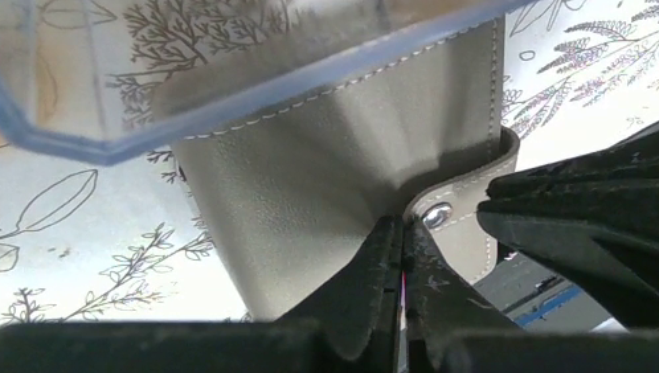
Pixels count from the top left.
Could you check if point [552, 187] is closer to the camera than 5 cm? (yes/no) no
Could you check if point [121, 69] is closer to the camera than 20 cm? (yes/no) yes
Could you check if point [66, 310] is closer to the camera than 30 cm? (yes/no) yes
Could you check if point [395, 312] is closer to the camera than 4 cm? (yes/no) no
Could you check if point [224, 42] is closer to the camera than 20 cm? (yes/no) yes
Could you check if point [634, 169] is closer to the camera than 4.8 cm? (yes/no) no
